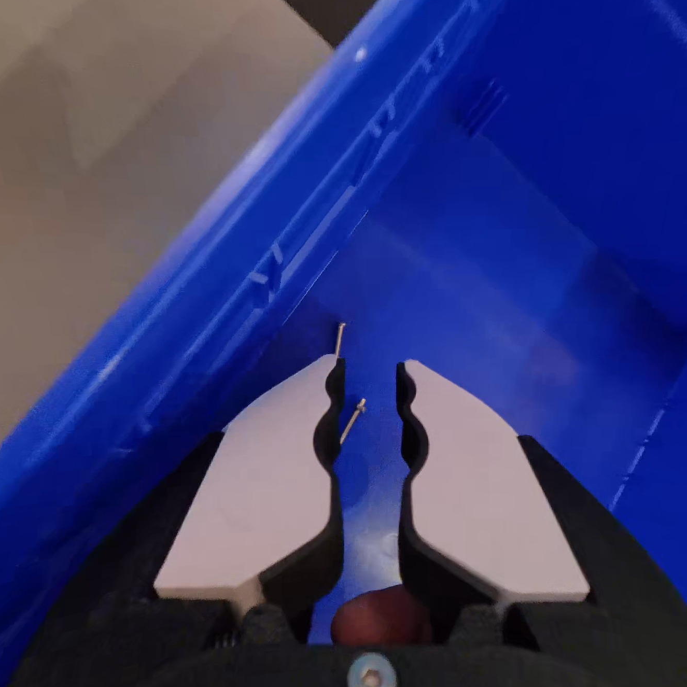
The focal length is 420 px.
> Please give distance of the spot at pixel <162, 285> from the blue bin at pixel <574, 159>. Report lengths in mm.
184
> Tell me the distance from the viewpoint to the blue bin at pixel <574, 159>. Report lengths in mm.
181
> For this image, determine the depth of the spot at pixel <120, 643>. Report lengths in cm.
5.5
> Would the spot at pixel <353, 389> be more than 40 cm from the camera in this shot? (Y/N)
N.
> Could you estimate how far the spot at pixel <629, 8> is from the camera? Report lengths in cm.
13.5
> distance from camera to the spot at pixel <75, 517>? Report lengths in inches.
3.4
